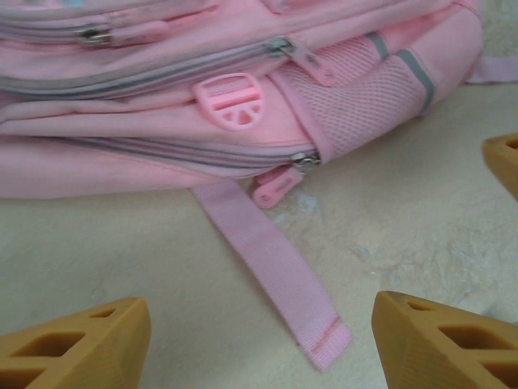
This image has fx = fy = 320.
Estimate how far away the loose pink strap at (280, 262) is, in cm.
17.6
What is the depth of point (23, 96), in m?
0.150
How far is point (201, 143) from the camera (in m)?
0.164
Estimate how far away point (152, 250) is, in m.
0.168
